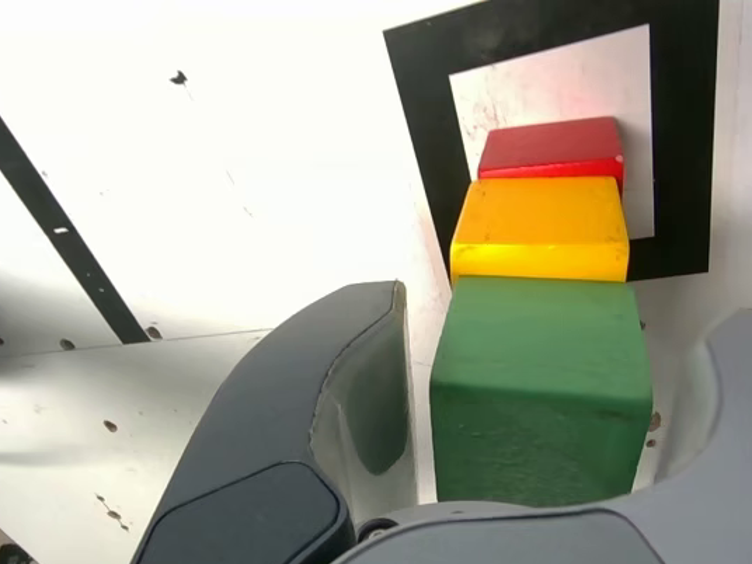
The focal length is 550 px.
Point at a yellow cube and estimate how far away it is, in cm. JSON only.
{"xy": [525, 227], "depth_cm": 13.3}
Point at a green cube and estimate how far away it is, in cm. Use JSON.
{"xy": [540, 386], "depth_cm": 10.2}
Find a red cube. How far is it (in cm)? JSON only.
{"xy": [581, 148], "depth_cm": 15.9}
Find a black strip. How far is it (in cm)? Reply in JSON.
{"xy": [2, 146], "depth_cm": 23.8}
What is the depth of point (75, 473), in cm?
40.2
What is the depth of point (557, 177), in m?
0.15
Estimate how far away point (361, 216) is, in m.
0.22
